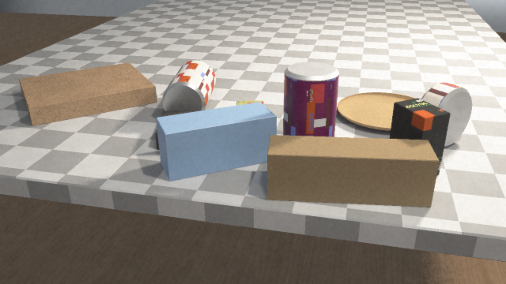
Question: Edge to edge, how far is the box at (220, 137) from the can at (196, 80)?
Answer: about 3.9 inches

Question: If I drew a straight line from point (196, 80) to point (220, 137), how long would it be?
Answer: about 7.2 inches

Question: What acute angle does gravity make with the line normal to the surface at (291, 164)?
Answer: about 90 degrees

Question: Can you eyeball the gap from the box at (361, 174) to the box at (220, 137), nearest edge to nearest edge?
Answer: about 1.5 inches

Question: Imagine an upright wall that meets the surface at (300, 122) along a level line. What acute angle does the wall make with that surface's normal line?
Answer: about 90 degrees

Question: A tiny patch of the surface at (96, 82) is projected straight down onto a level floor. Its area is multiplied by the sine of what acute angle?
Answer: about 90 degrees

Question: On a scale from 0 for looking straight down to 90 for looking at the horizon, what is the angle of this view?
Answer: about 64 degrees

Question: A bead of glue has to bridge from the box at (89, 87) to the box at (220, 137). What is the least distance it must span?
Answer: about 8.2 inches

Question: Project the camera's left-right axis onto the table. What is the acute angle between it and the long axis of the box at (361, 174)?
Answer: about 6 degrees

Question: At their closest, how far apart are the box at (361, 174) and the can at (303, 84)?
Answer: about 0.9 inches

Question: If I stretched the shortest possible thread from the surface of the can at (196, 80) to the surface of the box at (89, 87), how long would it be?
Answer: about 1.2 inches

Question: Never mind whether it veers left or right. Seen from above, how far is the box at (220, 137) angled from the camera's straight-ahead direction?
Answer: about 69 degrees

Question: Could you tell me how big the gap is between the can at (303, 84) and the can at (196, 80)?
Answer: about 6.0 inches

